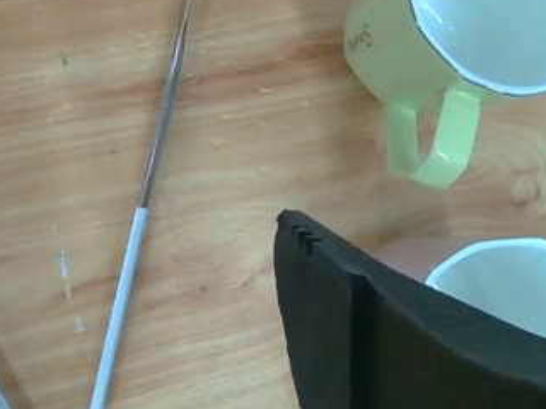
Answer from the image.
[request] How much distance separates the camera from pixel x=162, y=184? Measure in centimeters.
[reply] From the lens, pixel x=162, y=184 is about 37 cm away.
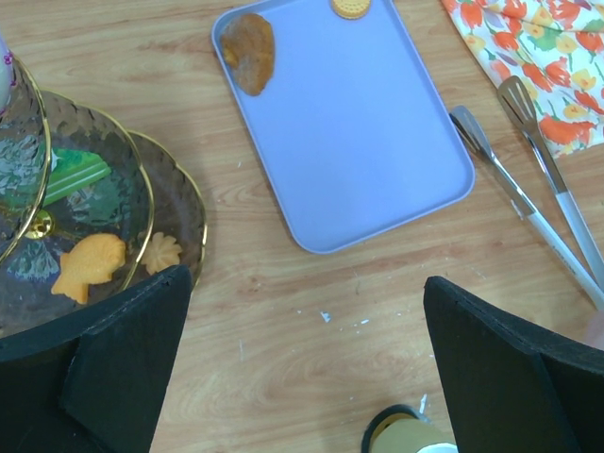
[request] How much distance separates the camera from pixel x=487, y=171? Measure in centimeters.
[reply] From the lens, pixel x=487, y=171 is about 47 cm away.
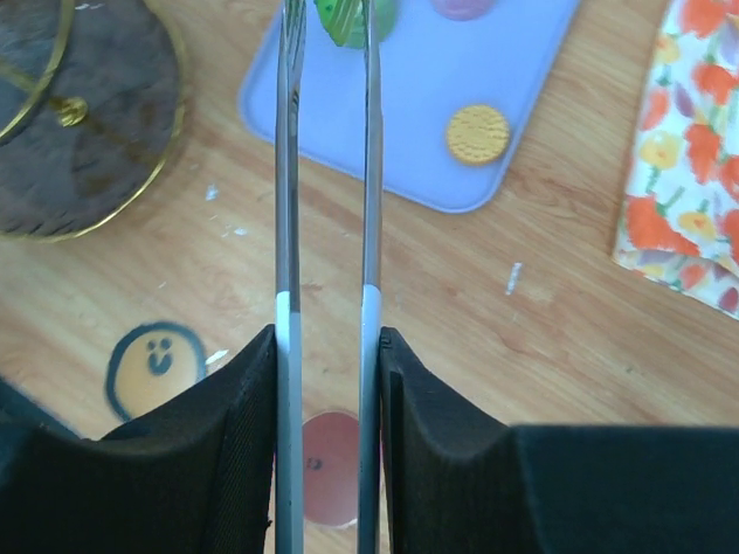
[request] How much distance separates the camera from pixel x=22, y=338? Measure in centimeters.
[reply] From the lens, pixel x=22, y=338 is about 41 cm away.
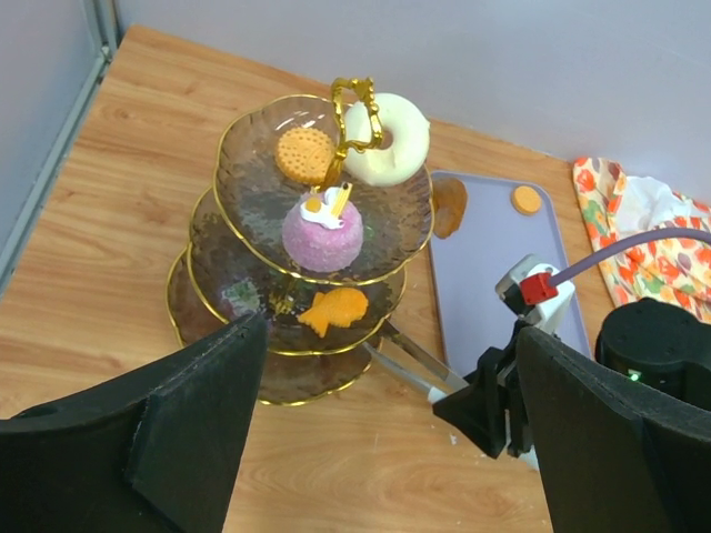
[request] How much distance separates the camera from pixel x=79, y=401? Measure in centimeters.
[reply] From the lens, pixel x=79, y=401 is about 8 cm away.
